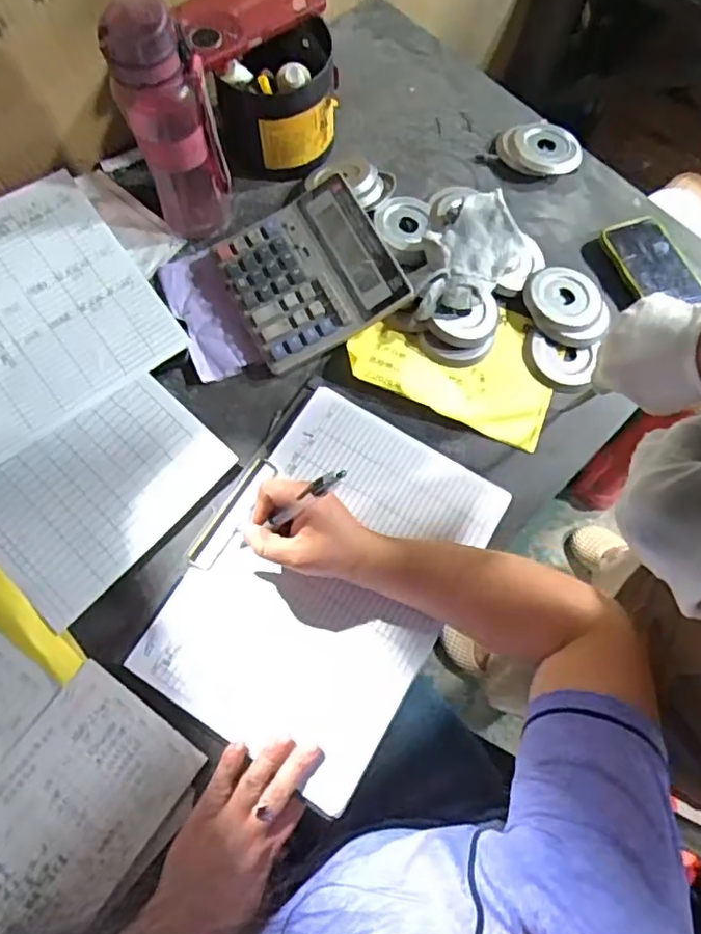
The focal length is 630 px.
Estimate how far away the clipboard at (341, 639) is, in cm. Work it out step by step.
Edge pixels: (408, 434), (230, 742)
Actual size ≈ 31.2 cm
Size in the image = √((408 − 230)² + (742 − 434)²) = 356 px
Distance from the camera = focal length × actual size / size in the image = 630 × 31.2 / 356 = 55.2 cm
